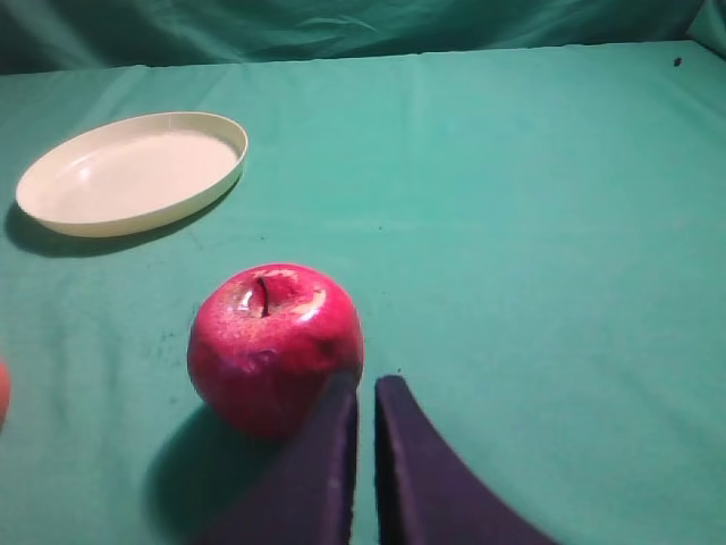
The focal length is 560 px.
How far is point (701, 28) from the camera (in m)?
0.592
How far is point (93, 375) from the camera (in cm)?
30.6
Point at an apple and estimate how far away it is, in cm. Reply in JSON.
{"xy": [278, 328], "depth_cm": 22.6}
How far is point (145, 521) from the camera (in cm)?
23.7
